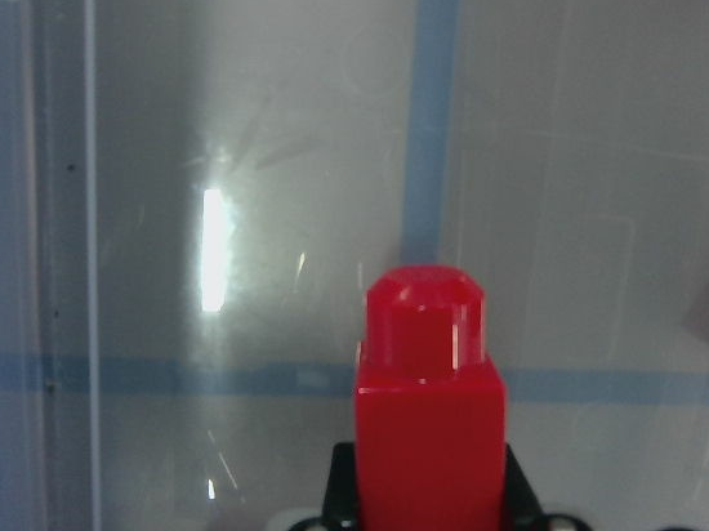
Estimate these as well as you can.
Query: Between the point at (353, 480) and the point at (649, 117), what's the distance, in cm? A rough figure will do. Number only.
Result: 12
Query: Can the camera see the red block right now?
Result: Yes
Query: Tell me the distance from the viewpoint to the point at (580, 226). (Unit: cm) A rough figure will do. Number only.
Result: 17
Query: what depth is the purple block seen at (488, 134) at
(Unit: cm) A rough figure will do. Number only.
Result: Not in the image
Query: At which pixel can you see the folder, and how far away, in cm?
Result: Not found
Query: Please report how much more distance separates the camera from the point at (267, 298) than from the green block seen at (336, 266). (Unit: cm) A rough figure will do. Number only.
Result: No green block in this image
